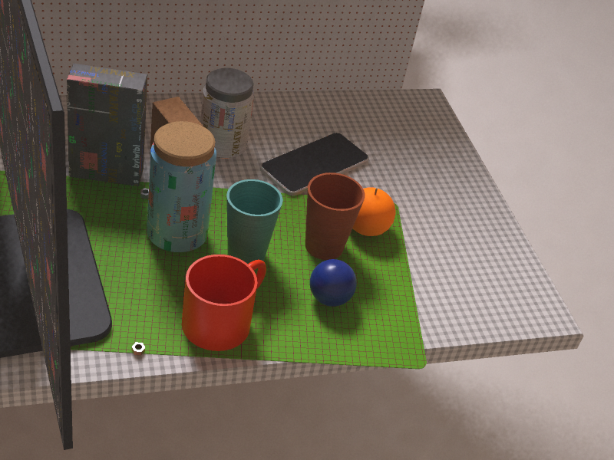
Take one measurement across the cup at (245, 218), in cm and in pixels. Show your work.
Real span ≈ 6.0 cm
Opposite edges: (227, 213), (274, 228)
Apparent span = √((274 - 227)² + (228 - 213)²) = 49 px
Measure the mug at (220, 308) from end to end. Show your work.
Real span ≈ 11.0 cm
Opposite edges: (214, 350), (228, 255)
Apparent span = √((228 - 214)² + (350 - 255)²) = 96 px
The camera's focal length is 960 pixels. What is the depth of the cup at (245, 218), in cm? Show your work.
Depth = focal length × real span / apparent span = 960 × 6.0 / 49 = 117.6 cm
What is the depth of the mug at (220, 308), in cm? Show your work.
Depth = focal length × real span / apparent span = 960 × 11.0 / 96 = 110.0 cm
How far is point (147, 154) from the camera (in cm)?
132.9
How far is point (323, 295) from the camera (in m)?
1.135
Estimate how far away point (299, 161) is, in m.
1.354
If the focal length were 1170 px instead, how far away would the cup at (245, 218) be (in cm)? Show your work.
Depth = focal length × real span / apparent span = 1170 × 6.0 / 49 = 143.3 cm
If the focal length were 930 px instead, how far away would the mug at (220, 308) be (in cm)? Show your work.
Depth = focal length × real span / apparent span = 930 × 11.0 / 96 = 106.6 cm
